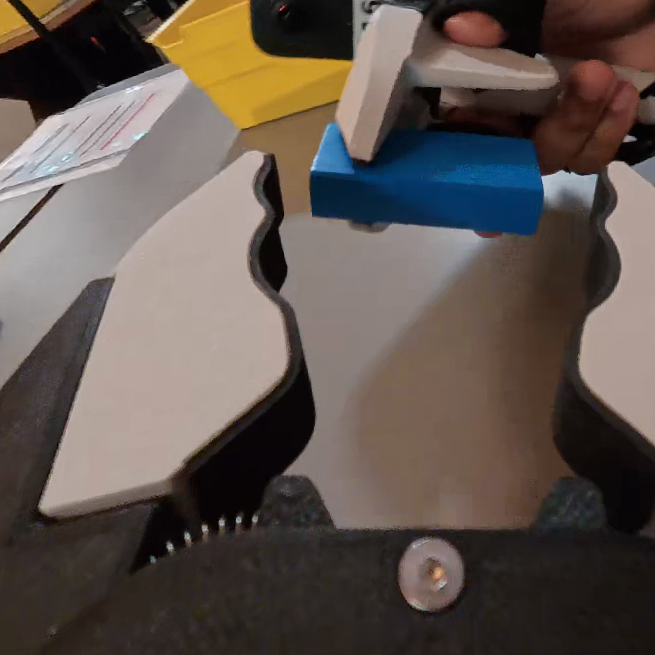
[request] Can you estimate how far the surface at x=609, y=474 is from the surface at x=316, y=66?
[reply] 411 millimeters
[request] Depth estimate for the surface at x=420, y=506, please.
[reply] 208 millimeters
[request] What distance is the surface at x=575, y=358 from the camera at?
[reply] 73 millimeters
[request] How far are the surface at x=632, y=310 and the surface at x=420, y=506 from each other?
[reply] 146 millimeters
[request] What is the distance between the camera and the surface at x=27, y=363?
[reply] 88 millimeters
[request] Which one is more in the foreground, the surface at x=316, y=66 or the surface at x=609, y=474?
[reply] The surface at x=609, y=474
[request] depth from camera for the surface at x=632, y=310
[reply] 76 millimeters
